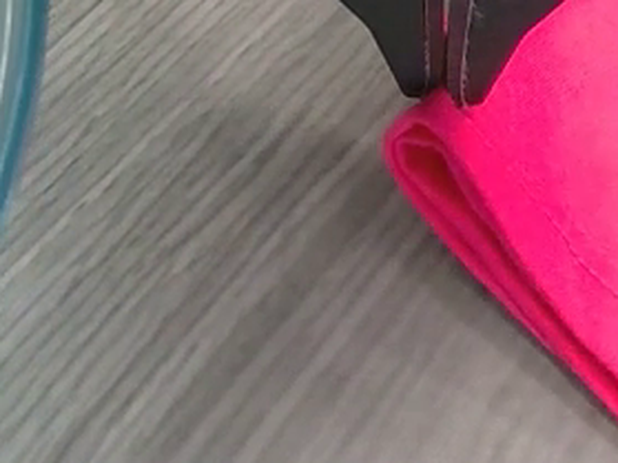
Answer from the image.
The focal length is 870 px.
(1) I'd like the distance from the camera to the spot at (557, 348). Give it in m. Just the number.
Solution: 0.161
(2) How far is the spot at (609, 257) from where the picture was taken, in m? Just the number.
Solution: 0.163
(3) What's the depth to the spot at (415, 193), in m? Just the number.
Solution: 0.159
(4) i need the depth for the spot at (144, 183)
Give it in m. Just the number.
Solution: 0.153
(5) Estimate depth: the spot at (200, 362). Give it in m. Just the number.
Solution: 0.149
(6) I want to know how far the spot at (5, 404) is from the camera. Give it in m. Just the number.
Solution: 0.141
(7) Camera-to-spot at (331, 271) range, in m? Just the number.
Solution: 0.157
